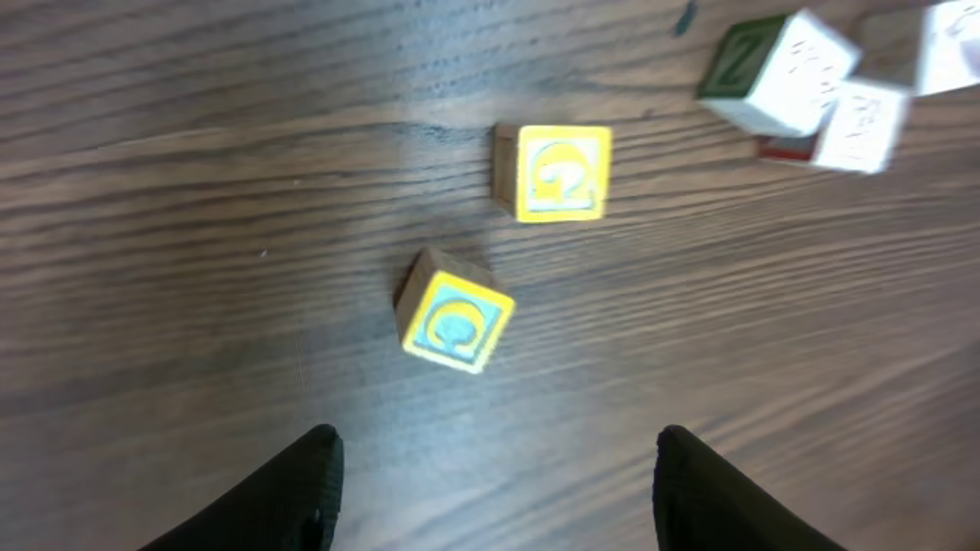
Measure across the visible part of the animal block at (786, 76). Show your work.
True span ~ 4.4 cm
Endpoints: (723, 39), (831, 103)
Apparent span = sqrt((831 - 723)**2 + (103 - 39)**2) = 126 px
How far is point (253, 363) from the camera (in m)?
0.181
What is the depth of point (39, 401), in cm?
16.8
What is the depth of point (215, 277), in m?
0.168
